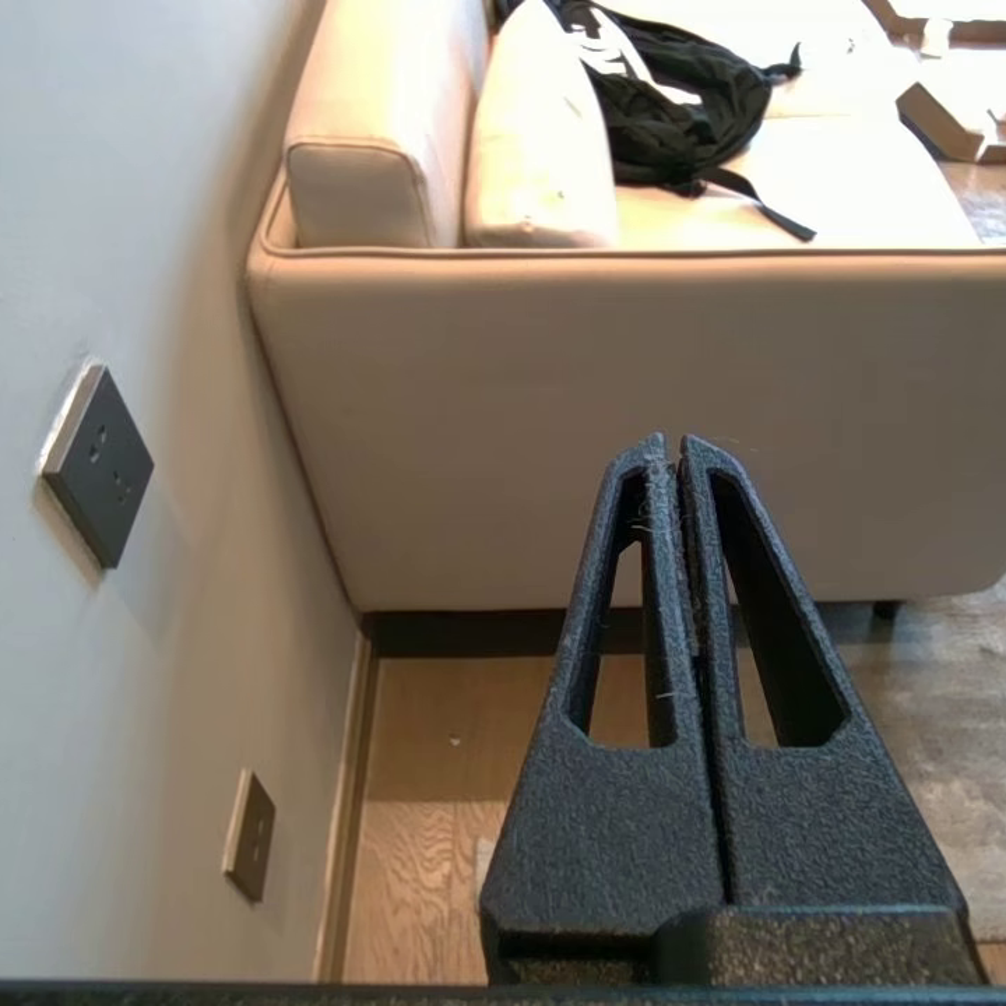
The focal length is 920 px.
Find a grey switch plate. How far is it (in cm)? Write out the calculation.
Pixel: (254, 812)
Endpoints: (242, 893), (256, 778)
Span in pixels = sqrt((256 - 242)^2 + (893 - 778)^2) = 116 px
True span ≈ 9.1 cm
Distance from the camera = focal length * true span / span in pixels = 920 * 9.1 / 116 = 72.2 cm
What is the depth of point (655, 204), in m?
1.264
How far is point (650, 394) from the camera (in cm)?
87.8
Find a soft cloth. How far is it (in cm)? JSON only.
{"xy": [541, 204], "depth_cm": 86.2}
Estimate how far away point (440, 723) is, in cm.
122.6
